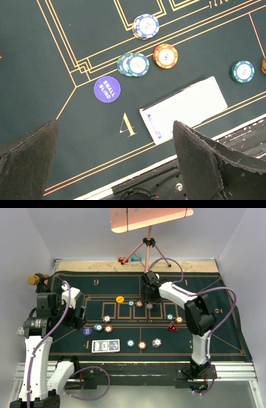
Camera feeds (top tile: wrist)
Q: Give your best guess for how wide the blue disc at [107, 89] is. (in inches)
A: approximately 1.9 in
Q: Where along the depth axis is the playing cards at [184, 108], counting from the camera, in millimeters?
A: approximately 344 mm
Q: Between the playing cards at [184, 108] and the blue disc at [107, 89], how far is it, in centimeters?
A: approximately 14.2 cm
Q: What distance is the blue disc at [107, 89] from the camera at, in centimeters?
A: approximately 34.9 cm
